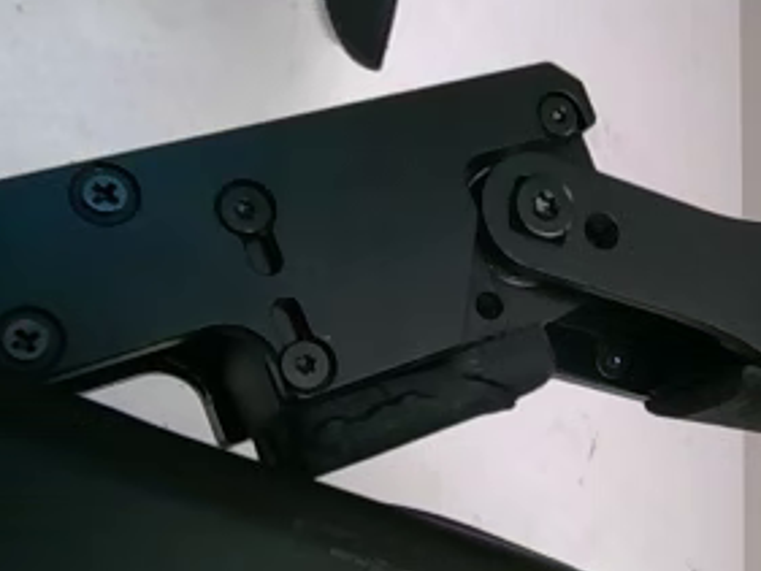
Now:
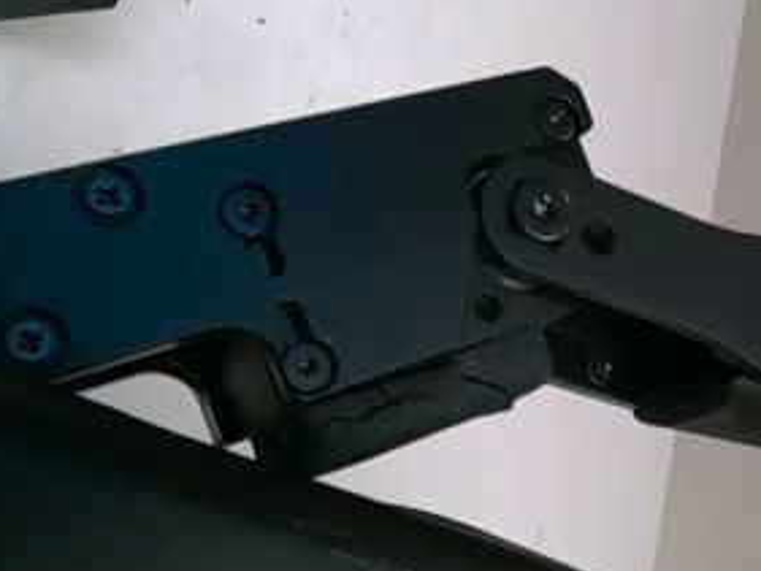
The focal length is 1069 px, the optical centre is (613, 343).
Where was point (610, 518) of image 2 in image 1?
hidden
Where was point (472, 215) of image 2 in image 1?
on the gripper
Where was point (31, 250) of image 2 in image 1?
on the gripper
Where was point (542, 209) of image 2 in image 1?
on the gripper
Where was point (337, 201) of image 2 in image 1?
on the gripper
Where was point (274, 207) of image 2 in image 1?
on the gripper
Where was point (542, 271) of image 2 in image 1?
on the gripper
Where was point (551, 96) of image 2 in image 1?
on the gripper
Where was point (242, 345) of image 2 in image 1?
on the gripper
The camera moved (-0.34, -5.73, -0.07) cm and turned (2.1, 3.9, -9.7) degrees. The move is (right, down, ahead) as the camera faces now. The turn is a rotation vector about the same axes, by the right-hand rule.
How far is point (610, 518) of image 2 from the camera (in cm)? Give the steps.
Same point in image 1: hidden, so can't triangulate
Estimated depth ≈ 54.9 cm
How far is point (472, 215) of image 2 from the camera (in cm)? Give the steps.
Same point in image 1: it moves with the camera, so can't triangulate
Estimated depth ≈ 8.8 cm
